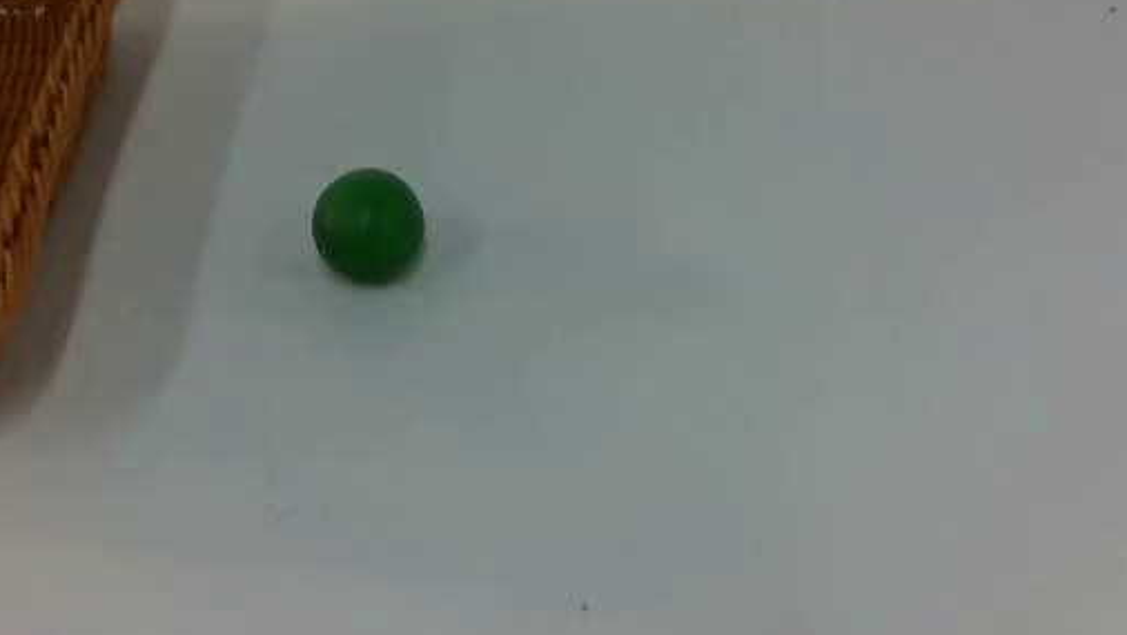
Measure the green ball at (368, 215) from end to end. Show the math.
Actual span ~ 4.5 cm
Edge pixels: (368, 170), (368, 284)
Apparent span = 284 - 170 = 114 px
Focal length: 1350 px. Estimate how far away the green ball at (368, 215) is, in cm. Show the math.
Distance from the camera = focal length * actual span / apparent span = 1350 * 4.5 / 114 = 53.3 cm
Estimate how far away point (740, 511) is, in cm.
46.9
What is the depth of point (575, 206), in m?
0.573
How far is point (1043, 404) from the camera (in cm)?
49.4
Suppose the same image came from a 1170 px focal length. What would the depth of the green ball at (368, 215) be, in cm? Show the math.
Distance from the camera = focal length * actual span / apparent span = 1170 * 4.5 / 114 = 46.2 cm
